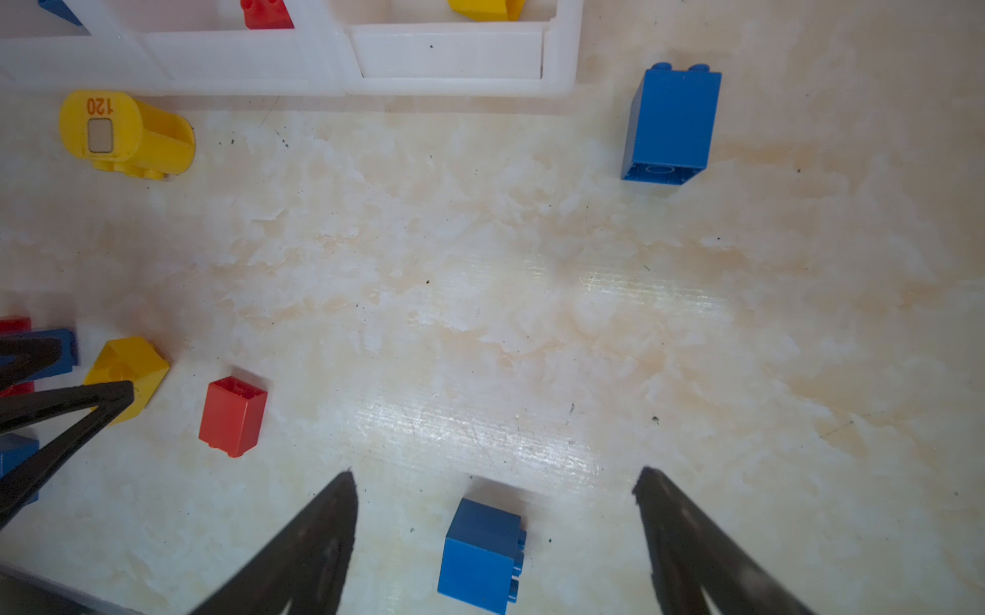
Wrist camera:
If a photographer sorted just the yellow square brick @ (128, 360) and the blue lego @ (675, 103) into near and far layers, would the blue lego @ (675, 103) go in the background or the foreground?
the foreground
Suppose a robot labels objects in order along a horizontal pass, and the yellow square brick @ (128, 360) gets an earlier label than the blue lego @ (675, 103). Did it start at the right or left?
left
To slide the blue lego @ (675, 103) horizontally in the image until it touches the yellow square brick @ (128, 360), which way does the blue lego @ (675, 103) move, right or left?
left
Viewed upside down, would the yellow square brick @ (128, 360) look higher in the photo than the blue lego @ (675, 103)?
yes
If the camera may only move in a straight line, which of the blue lego @ (675, 103) or the yellow square brick @ (128, 360) is the longer trip to bump?
the yellow square brick
Scanning this photo from bottom to top, which of the yellow square brick @ (128, 360) or the blue lego @ (675, 103) do you reach last?
the blue lego
